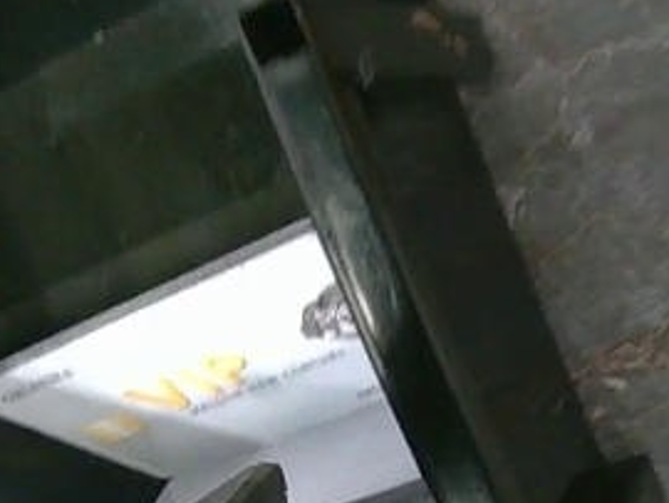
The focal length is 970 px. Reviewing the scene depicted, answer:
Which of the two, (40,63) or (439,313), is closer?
(439,313)

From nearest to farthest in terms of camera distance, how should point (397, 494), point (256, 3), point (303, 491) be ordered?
point (256, 3), point (397, 494), point (303, 491)

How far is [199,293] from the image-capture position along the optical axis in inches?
6.62

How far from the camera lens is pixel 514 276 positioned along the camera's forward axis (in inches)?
7.12

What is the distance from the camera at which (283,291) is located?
0.552ft

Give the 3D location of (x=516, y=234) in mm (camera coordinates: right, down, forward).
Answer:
(36, -3, 190)

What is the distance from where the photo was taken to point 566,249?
186 mm

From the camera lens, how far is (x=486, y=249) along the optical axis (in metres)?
0.17

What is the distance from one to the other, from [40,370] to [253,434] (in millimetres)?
47

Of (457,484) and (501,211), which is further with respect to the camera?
(501,211)

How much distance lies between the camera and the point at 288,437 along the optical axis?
214 millimetres

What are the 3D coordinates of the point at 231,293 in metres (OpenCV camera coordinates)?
(-0.017, 0.007, 0.168)

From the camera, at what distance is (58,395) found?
0.633 ft

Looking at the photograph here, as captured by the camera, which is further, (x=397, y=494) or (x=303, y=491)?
(x=303, y=491)

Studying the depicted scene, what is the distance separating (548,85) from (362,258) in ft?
0.26

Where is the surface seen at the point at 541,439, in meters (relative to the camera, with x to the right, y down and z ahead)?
(0.035, 0.032, 0.159)

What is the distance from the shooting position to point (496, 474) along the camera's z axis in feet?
0.40

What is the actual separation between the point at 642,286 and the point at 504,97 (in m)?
0.04

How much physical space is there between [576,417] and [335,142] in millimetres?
92

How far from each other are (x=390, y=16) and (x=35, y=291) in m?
0.10

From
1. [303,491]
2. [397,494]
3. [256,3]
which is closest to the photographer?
[256,3]

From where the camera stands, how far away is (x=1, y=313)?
0.20 meters

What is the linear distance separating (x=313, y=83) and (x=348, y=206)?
0.01m
